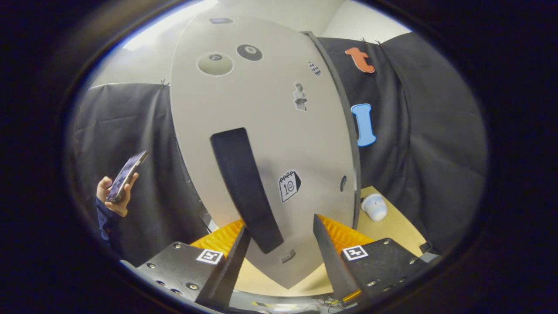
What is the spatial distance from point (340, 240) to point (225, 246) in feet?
0.290

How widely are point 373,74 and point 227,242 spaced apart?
1152mm

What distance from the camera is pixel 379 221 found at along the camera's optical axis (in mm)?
548

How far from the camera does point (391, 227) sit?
47.2 cm

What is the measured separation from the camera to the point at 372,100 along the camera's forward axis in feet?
2.332

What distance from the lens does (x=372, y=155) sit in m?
0.846

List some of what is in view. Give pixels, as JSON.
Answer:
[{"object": "tan tabletop", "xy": [401, 229]}, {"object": "stiff grey cabinet door", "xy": [261, 109]}]

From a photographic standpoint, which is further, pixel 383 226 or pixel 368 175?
pixel 368 175

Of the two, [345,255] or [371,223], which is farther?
[371,223]

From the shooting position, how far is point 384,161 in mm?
847

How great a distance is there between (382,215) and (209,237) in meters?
0.762

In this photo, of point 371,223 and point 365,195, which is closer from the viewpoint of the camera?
point 371,223

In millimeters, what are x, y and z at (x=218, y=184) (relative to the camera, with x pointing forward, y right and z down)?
(120, -58, 23)

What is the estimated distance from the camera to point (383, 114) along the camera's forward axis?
2.397 ft

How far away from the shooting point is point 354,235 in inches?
3.63

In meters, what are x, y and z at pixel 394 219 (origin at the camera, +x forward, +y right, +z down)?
(0.519, 0.587, 0.339)

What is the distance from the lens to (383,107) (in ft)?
2.339

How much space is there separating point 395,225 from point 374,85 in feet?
3.187
